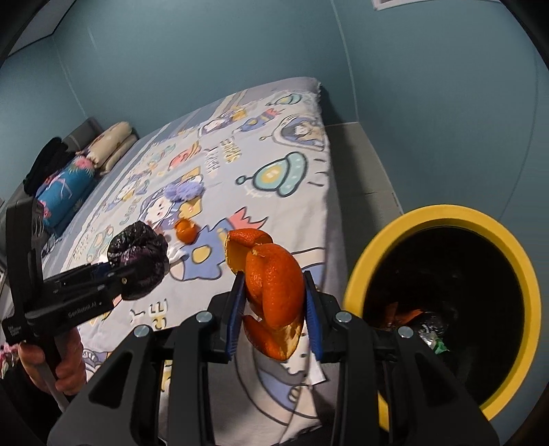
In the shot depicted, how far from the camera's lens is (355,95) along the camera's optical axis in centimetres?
131.8

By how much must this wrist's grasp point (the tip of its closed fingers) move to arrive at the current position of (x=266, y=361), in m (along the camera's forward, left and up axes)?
(0.087, 0.010, -0.132)

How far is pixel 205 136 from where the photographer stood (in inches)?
32.49

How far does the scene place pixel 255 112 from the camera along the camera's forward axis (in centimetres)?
82.5

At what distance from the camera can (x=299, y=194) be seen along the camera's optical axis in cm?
40.2

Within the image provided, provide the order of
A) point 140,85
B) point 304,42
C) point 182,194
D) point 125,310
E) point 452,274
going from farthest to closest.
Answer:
point 140,85
point 304,42
point 182,194
point 125,310
point 452,274

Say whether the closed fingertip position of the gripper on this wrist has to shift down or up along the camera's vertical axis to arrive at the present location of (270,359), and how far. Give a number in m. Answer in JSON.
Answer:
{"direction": "down", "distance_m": 0.129}

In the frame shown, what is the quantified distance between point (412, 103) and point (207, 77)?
1.516 meters

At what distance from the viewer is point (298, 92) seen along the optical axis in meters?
0.883

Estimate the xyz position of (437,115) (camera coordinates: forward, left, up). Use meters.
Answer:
(0.372, -0.429, 0.282)

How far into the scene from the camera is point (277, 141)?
1.883 ft

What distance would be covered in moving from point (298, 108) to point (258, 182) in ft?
1.485

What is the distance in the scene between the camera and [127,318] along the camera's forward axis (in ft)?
1.044

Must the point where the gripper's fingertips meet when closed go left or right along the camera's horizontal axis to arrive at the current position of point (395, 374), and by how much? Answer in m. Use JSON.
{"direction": "right", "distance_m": 0.039}

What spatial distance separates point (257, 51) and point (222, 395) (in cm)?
177.1

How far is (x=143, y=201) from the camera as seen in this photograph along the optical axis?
63.8 centimetres

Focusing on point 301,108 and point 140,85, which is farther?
point 140,85

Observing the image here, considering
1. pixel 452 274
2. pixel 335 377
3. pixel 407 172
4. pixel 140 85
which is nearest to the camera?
pixel 335 377

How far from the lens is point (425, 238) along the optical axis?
8.59 inches

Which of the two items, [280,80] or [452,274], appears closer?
[452,274]

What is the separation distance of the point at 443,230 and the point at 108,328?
0.629 metres

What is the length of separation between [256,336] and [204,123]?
116.7 centimetres

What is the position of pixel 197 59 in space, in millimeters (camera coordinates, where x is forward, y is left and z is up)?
(1211, 602, 1289)

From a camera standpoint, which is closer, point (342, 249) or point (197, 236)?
point (342, 249)

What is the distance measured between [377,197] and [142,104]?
6.896 feet

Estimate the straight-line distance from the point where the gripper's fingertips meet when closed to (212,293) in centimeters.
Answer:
21.9

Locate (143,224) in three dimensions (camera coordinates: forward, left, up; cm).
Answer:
(19.2, 13.7, -0.2)
